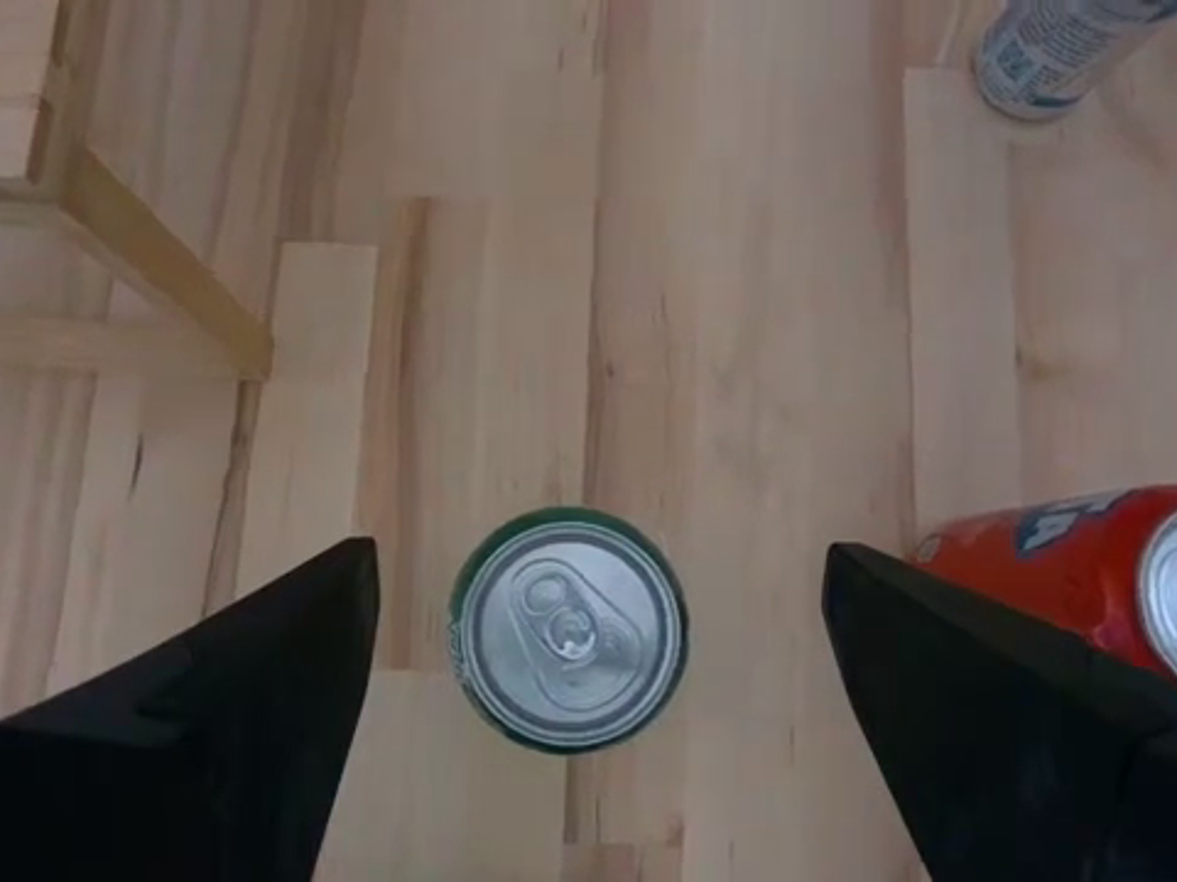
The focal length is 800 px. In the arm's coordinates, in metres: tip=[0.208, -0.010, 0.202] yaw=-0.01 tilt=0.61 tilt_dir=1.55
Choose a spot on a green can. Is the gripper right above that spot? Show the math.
Green can: pixel (565, 628)
Spot straight below the gripper: (590, 620)
Error right in the image ~ -0.006 m
Error up in the image ~ -0.002 m
Image right, in the arm's axes = (cos(yaw), sin(yaw)) = (cos(-0.01), sin(-0.01)) = (1.000, -0.010)
Image up, in the arm's axes = (-sin(yaw), cos(yaw)) = (0.010, 1.000)
Move = error right * image right + error up * image up = -0.006 * (1.000, -0.010) + (-0.002) * (0.010, 1.000) = (-0.006, -0.002) m
New position = tip + move = (0.208, -0.010) + (-0.006, -0.002) = (0.202, -0.012) m
Distance to move = sqrt((-0.006)**2 + (-0.002)**2) = 0.006 m
Lined up (within 0.02 m)? 0.006 < 0.02, so yes
